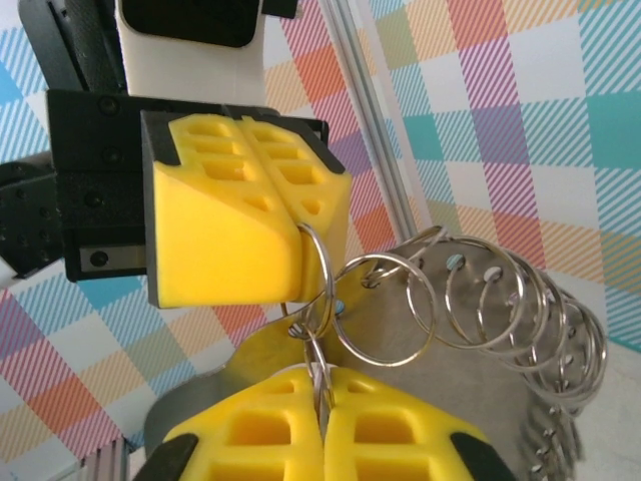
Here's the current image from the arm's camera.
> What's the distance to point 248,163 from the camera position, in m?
0.096
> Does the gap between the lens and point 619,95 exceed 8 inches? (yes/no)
Yes.
